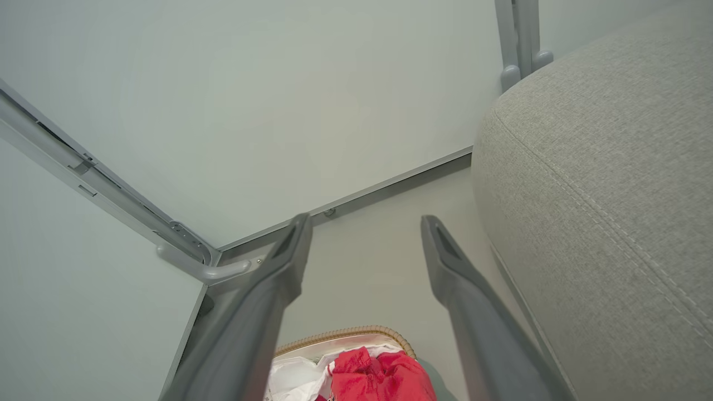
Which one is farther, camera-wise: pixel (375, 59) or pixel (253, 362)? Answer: pixel (375, 59)
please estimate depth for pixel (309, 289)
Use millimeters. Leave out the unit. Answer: 702
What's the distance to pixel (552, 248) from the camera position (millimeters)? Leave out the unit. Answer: 232
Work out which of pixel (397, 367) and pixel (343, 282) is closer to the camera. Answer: pixel (397, 367)
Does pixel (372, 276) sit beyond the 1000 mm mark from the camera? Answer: Nope.
